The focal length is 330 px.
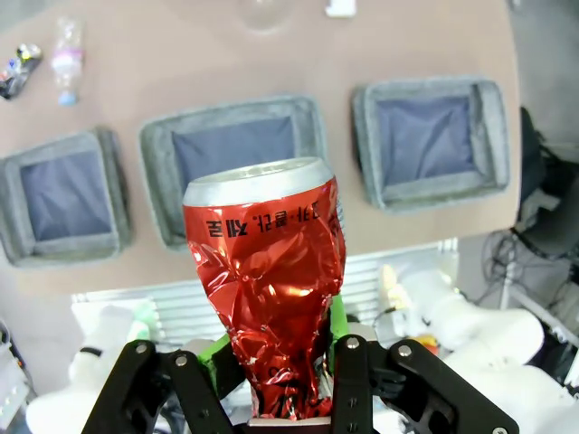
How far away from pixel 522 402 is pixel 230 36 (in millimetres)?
756

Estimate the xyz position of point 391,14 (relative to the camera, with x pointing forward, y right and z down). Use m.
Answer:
(0.508, 0.192, -0.390)

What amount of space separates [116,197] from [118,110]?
0.159m

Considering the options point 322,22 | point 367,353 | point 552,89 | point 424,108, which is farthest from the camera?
point 552,89

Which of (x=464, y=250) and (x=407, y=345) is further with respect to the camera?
(x=464, y=250)

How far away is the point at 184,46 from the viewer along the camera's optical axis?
0.493 meters

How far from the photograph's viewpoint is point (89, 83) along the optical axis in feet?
1.600

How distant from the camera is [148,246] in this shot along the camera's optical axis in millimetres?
593

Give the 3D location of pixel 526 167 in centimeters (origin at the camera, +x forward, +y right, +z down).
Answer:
(123.1, 109.5, -26.2)

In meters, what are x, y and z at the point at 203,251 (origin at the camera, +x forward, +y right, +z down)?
(0.098, -0.026, 0.008)

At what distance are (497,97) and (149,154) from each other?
62.7 centimetres

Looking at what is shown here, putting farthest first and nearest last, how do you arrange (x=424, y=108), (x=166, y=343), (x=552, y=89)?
(x=552, y=89) → (x=166, y=343) → (x=424, y=108)

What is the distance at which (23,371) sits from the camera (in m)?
1.664

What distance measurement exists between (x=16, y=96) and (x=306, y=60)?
58.1cm

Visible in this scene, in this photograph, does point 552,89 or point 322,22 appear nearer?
point 322,22

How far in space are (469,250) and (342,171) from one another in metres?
1.648

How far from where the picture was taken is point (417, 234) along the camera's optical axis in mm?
644

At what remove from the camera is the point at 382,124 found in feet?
1.849

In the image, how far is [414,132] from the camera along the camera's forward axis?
574mm

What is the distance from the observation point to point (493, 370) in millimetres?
440

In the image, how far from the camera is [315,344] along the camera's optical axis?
0.340 feet

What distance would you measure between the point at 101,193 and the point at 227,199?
22.22 inches

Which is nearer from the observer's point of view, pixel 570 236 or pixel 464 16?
pixel 464 16
